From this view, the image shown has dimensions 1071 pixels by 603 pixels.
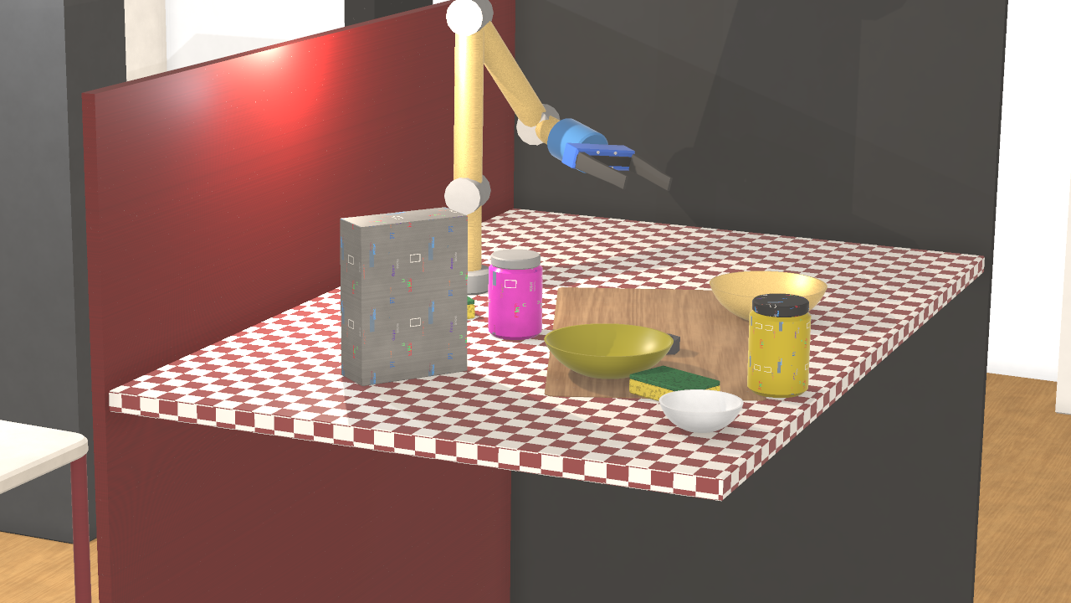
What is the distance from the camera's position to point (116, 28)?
16.133ft

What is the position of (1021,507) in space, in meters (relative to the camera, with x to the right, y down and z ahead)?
(1.055, 0.448, 5.312)

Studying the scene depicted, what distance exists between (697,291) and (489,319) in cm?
42.5

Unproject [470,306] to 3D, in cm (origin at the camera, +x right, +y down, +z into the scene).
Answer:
(-9.6, 0.8, 361.9)

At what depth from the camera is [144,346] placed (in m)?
3.303

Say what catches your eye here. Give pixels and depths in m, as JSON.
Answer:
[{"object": "box", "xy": [403, 295], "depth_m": 3.271}]

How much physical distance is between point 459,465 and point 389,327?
106.5cm

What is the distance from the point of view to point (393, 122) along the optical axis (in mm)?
3920

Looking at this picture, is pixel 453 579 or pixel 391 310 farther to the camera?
pixel 453 579

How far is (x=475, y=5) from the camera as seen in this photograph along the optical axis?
3.656 metres

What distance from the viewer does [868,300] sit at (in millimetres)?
3764

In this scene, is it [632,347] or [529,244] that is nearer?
[632,347]

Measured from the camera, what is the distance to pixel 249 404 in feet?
10.429

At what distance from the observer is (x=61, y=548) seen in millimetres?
4993

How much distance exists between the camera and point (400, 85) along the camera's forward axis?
3.928m

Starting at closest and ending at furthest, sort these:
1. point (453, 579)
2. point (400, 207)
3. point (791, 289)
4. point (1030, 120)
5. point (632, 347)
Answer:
point (632, 347)
point (791, 289)
point (400, 207)
point (453, 579)
point (1030, 120)

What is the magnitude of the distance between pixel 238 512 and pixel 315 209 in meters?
0.474

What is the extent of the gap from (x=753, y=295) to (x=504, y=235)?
615 millimetres
